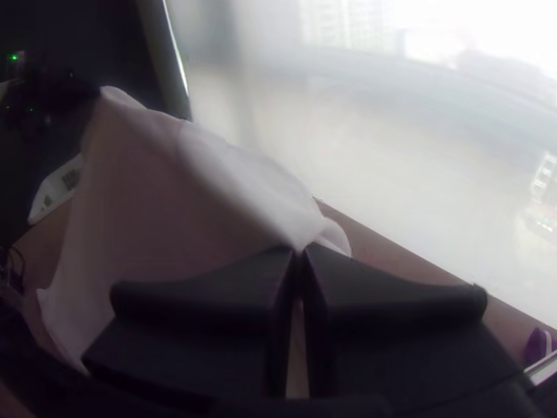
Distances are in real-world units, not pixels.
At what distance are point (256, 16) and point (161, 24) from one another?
77.7 centimetres

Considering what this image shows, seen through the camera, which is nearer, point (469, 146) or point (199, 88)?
point (469, 146)

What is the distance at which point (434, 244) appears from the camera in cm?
35.1

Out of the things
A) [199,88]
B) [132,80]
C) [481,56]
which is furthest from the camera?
[132,80]

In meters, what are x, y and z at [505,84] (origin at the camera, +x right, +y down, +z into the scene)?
(0.306, -0.159, 0.230)

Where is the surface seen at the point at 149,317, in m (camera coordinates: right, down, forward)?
(-0.023, 0.020, 0.041)

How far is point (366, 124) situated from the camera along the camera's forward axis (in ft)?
1.536

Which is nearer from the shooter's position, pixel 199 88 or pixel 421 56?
pixel 421 56

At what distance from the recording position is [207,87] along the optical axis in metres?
0.880

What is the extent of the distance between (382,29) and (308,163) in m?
0.376

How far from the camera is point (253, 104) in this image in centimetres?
71.8

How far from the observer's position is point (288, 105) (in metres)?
0.610

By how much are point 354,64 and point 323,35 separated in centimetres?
8.8

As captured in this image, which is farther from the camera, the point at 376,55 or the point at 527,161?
the point at 376,55

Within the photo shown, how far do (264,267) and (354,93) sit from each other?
0.469 metres

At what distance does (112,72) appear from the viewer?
1.207m

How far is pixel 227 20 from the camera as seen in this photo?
591mm

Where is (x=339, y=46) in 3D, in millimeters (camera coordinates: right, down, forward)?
(109, -299, 415)

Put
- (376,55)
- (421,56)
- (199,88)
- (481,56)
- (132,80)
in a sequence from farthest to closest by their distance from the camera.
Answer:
1. (132,80)
2. (199,88)
3. (376,55)
4. (421,56)
5. (481,56)

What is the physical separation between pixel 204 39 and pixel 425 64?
0.716m

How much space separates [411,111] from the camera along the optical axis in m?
0.381

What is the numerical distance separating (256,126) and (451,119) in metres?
0.560

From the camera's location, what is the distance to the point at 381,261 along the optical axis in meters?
0.341
